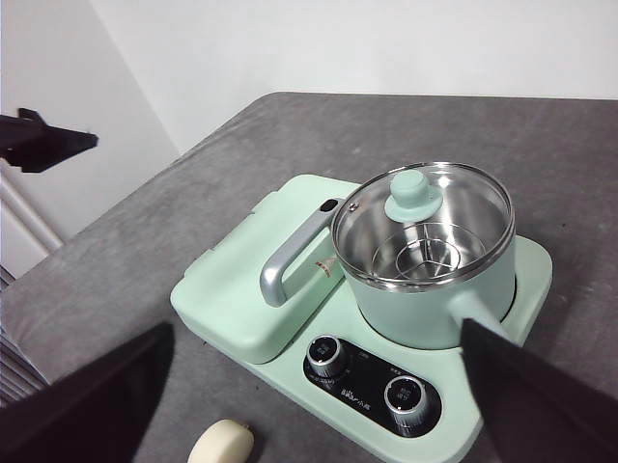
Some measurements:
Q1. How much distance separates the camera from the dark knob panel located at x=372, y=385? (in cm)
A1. Approximately 37.2 centimeters.

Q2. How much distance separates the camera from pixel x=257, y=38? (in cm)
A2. Approximately 103.9 centimeters.

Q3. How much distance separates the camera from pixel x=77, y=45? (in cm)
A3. Approximately 134.7 centimeters.

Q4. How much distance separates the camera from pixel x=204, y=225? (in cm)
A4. Approximately 74.9 centimeters.

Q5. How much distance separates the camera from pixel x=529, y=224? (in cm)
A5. Approximately 52.6 centimeters.

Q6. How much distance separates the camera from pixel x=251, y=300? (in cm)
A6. Approximately 45.0 centimeters.

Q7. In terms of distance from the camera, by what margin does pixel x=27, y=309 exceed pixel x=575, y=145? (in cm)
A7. By about 12.0 centimeters.

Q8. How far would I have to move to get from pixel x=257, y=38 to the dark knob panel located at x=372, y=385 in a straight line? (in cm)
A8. About 91.0 centimeters, straight-line.

